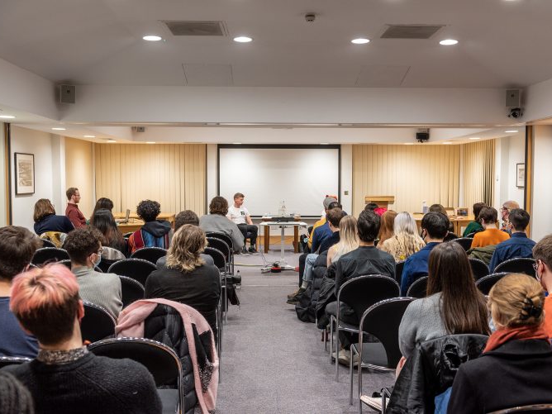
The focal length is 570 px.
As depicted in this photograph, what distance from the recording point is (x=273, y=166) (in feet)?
44.5

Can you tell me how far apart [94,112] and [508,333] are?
7481 millimetres

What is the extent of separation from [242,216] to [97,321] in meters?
9.19

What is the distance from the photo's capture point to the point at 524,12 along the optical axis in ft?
18.0

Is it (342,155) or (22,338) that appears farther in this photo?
(342,155)

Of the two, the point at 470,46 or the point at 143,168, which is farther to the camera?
the point at 143,168

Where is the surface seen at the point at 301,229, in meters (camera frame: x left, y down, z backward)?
(-0.60, 0.53, -13.55)

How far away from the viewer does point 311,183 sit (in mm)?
13557

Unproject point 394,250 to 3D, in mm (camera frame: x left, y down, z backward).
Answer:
(-1051, 388, -5008)

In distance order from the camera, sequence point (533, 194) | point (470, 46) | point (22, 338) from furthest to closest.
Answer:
point (533, 194), point (470, 46), point (22, 338)

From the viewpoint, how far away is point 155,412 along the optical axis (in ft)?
5.31

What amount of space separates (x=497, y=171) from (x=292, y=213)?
4791 mm

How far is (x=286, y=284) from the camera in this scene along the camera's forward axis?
8147 millimetres

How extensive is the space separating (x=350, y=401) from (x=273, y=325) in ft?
7.07

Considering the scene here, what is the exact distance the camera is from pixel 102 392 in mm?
1494

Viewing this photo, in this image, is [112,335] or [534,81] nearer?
[112,335]

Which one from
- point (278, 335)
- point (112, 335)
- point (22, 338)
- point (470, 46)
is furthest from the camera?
point (470, 46)

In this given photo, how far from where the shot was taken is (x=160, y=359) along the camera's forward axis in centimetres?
227

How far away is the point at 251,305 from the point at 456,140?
740 cm

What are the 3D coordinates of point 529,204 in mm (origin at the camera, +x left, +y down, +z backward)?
(-4040, -39, -8972)

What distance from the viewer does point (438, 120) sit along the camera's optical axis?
8440 mm

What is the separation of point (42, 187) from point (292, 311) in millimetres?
5764

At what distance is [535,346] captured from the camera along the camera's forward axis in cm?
177
